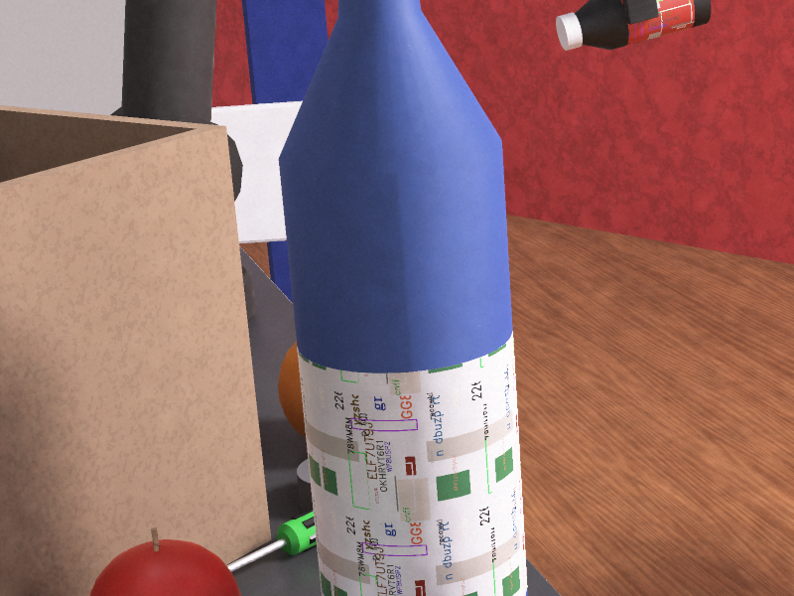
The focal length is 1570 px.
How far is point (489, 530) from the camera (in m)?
0.63
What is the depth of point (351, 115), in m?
0.58
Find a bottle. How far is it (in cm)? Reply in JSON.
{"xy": [614, 28], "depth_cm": 132.8}
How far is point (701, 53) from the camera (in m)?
4.30
